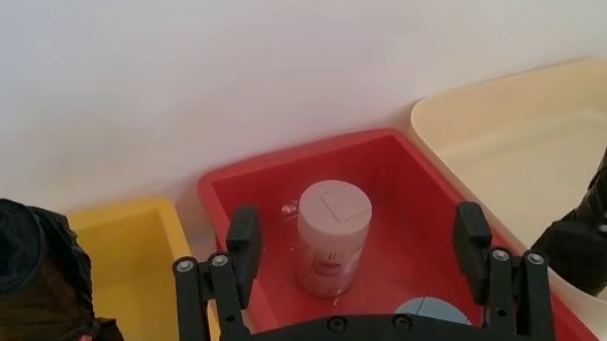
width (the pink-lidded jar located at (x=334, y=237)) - 4.6 centimetres.
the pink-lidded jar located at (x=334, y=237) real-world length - 9.0 centimetres.
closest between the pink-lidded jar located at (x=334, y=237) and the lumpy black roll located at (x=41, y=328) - The lumpy black roll.
